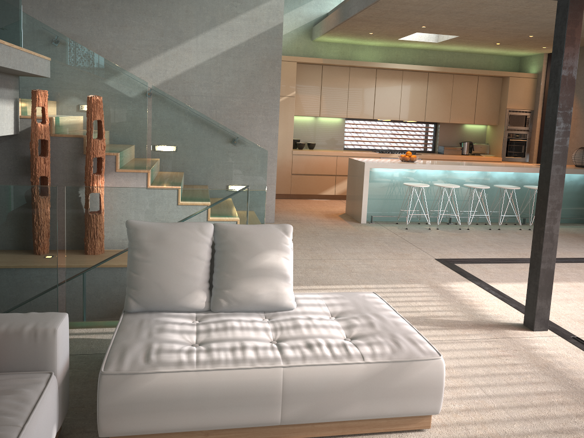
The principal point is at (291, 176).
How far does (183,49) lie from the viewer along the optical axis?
21.7 feet

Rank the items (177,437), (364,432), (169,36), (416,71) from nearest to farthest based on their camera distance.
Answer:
(177,437), (364,432), (169,36), (416,71)

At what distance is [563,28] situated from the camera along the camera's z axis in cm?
353

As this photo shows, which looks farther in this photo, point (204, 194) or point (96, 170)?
point (96, 170)

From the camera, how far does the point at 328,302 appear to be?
3066mm

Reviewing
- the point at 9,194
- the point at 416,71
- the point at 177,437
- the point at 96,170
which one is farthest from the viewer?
the point at 416,71

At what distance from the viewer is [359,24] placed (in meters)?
7.72

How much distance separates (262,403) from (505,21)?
6490 millimetres

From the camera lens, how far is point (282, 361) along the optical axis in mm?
2282

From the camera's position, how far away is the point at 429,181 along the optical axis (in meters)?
7.68

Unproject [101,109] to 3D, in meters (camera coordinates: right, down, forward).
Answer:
(-1.92, -0.67, 5.06)

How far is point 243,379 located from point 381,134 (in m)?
8.44

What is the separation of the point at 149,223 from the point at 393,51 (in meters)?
8.08

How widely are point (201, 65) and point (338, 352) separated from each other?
5086 millimetres

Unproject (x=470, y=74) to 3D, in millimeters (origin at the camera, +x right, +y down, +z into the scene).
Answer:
(3453, -1975, 9734)

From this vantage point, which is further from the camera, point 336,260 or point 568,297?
point 336,260

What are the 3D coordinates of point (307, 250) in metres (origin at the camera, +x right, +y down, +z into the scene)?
(0.17, 0.84, 5.73)

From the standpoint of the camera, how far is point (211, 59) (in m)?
6.71

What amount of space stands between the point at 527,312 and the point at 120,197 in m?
3.10

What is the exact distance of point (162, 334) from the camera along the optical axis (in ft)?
8.13

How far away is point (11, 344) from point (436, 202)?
260 inches

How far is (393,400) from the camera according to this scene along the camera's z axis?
236cm
